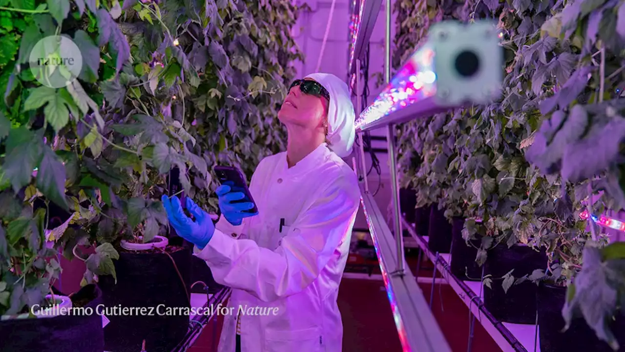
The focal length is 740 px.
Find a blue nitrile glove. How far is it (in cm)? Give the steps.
Location: (187, 224)
Endpoints: (162, 196), (210, 240)
Span in the image = √((210 - 162)² + (240 - 196)²) = 65 px
True span ≈ 15.7 cm
Distance = focal length · true span / span in the image = 740 · 15.7 / 65 = 178.7 cm
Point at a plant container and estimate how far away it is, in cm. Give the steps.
Location: (516, 293)
Endpoints: (510, 322), (515, 245)
Span in the image = √((515 - 510)² + (322 - 245)²) = 77 px
True span ≈ 26.2 cm
Distance = focal length · true span / span in the image = 740 · 26.2 / 77 = 251.8 cm
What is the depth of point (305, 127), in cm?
222.4
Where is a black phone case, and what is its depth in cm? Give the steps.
Location: (236, 184)
Endpoints: (220, 166), (258, 211)
Span in the image = √((258 - 220)² + (211 - 166)²) = 59 px
True span ≈ 15.5 cm
Distance = focal length · true span / span in the image = 740 · 15.5 / 59 = 194.4 cm
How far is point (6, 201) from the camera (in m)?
1.48
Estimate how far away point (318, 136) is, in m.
2.24
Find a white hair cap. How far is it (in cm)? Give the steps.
Location: (338, 114)
Endpoints: (330, 73), (347, 156)
Span in the image = √((347 - 330)² + (156 - 73)²) = 85 px
True span ≈ 25.5 cm
Distance = focal length · true span / span in the image = 740 · 25.5 / 85 = 222.0 cm
